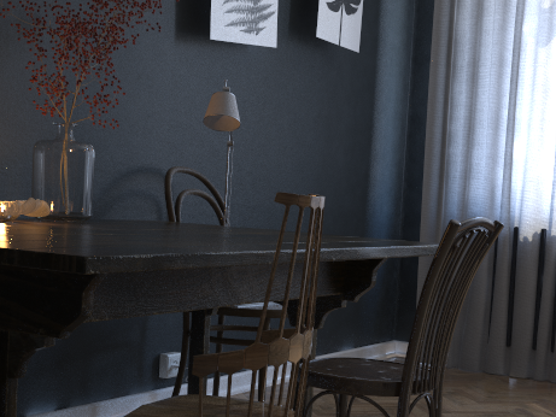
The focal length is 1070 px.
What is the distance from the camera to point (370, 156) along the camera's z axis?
5407 mm

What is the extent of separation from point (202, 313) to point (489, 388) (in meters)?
1.99

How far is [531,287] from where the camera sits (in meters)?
5.18

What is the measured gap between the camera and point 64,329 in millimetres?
2051

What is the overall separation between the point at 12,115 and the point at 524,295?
2.84 metres

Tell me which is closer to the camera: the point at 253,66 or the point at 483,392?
the point at 253,66

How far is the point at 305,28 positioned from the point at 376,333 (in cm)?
171

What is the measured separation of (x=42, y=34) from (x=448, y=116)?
107 inches

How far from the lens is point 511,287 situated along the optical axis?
5.25 meters

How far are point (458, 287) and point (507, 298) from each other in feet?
8.69

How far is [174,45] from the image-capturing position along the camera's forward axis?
4.00 m

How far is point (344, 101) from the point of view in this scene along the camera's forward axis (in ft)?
16.8

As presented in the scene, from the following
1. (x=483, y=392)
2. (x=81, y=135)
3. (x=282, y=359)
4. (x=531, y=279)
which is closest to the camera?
(x=282, y=359)

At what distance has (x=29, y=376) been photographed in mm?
3449

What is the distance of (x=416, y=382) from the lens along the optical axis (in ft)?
8.65

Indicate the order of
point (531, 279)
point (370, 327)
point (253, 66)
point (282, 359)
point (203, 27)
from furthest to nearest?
point (370, 327), point (531, 279), point (253, 66), point (203, 27), point (282, 359)

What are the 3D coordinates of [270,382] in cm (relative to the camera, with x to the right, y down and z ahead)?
(-3, 76, 464)

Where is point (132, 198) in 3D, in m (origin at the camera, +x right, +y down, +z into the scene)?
(-0.52, -0.04, 3.84)

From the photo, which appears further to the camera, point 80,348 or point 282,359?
point 80,348

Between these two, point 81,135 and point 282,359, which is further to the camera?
point 81,135

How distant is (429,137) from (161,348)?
2086 mm

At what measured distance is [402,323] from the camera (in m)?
5.73

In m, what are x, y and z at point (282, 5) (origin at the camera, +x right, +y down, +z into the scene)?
(0.02, -0.87, 4.61)
